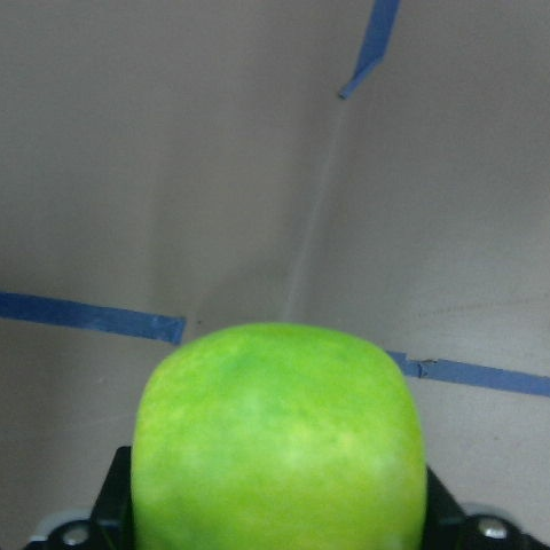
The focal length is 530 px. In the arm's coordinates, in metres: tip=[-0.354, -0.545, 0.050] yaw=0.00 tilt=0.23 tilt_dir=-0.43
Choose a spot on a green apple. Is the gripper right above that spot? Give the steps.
Green apple: pixel (279, 441)
Going straight down, the gripper lands at: (223, 389)
Error right in the picture ≈ -0.004 m
Error up in the picture ≈ 0.025 m, ignoring height (the point only appears below the landing spot because of the viewpoint)
Picture right, in the arm's axes = (cos(yaw), sin(yaw)) = (cos(0.00), sin(0.00)) = (1.000, 0.000)
Picture up, in the arm's axes = (-sin(yaw), cos(yaw)) = (0.000, 1.000)
Move = error right · picture right + error up · picture up = -0.004 · (1.000, 0.000) + 0.025 · (0.000, 1.000) = (-0.004, 0.025) m
Goal = tip + move = (-0.354, -0.545) + (-0.004, 0.025) = (-0.358, -0.520) m
Distance to move = √((-0.004)² + 0.025²) = 0.025 m
Lined up (within 0.02 m)? 0.025 ≥ 0.02, so no
